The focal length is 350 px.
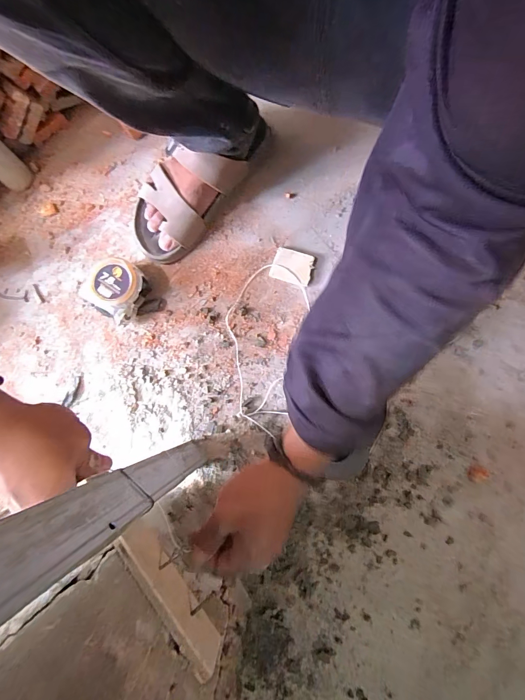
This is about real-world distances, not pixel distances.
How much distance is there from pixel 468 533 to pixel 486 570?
45 mm

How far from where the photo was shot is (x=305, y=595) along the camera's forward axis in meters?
0.425

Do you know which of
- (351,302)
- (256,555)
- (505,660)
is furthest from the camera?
(505,660)

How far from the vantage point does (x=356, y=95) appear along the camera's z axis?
12.23 inches

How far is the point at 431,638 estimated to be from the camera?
1.360ft

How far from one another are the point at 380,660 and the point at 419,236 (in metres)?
0.489

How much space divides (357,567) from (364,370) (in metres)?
0.323

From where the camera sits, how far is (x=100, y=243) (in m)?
0.507

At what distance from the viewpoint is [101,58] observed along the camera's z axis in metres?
0.252

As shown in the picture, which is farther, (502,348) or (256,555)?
(502,348)

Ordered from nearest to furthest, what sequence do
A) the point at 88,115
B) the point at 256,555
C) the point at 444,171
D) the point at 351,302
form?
the point at 444,171
the point at 351,302
the point at 256,555
the point at 88,115

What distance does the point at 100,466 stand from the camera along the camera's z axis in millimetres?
309

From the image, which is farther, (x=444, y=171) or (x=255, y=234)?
(x=255, y=234)

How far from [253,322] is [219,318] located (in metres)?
0.048

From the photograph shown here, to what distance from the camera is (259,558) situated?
0.272 m

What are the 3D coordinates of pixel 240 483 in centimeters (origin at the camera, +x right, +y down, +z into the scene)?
(-1.8, 11.1, 28.7)

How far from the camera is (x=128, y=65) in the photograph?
0.267 m

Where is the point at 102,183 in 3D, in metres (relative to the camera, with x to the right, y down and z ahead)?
(-0.241, -0.251, 0.522)

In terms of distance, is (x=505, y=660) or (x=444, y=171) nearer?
(x=444, y=171)

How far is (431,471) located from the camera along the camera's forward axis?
439 millimetres

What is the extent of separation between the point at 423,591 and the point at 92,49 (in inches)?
24.44

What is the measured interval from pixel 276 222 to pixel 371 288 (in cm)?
31.7

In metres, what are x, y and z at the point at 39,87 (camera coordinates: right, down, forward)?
(-0.305, -0.360, 0.474)
